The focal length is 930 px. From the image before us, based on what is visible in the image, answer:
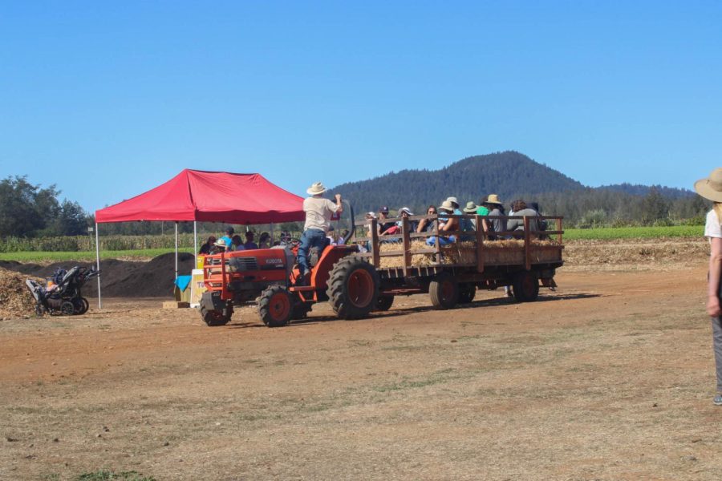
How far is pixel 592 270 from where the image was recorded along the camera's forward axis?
111 feet

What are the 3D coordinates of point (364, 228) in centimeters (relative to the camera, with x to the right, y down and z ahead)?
(8, -26, 1958)

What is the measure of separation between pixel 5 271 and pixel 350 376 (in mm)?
16311

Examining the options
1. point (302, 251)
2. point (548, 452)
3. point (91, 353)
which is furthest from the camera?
point (302, 251)

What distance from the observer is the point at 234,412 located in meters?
8.41

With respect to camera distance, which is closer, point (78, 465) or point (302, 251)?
point (78, 465)

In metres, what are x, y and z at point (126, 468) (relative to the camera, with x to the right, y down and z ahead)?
(-1.61, 1.56, 6.37)

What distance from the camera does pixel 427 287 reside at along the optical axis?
18.7m

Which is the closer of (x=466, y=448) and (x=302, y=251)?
(x=466, y=448)

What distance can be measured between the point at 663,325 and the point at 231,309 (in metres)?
7.55

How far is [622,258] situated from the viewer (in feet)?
125

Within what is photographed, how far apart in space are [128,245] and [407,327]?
55243mm

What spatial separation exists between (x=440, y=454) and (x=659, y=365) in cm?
437

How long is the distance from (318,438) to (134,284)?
81.4 ft

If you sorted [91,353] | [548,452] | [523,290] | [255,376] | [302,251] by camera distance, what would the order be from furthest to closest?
[523,290]
[302,251]
[91,353]
[255,376]
[548,452]

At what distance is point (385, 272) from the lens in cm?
1809

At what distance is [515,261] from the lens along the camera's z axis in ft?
64.5

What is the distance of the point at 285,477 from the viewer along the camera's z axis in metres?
6.01

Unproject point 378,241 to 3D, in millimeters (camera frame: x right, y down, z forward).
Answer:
(340, 24, 18312)

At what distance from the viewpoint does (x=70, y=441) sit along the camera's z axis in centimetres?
730

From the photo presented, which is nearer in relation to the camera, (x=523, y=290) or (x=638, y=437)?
(x=638, y=437)

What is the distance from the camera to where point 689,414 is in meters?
7.42

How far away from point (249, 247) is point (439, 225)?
17.7 feet
